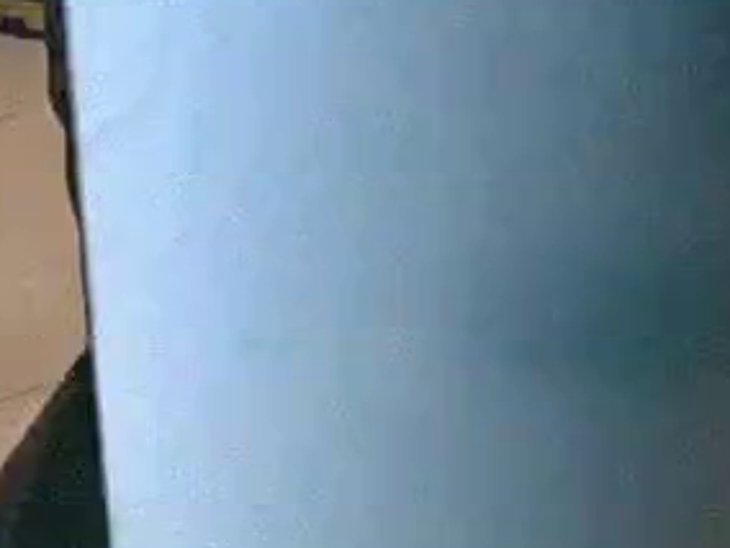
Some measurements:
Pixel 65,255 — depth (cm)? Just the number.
127.9

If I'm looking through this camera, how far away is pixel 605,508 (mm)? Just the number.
54

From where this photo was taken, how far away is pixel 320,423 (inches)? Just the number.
2.1

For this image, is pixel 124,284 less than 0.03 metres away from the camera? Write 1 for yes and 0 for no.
0

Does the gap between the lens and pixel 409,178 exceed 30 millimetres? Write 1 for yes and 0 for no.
1

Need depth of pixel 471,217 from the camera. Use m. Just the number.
0.048

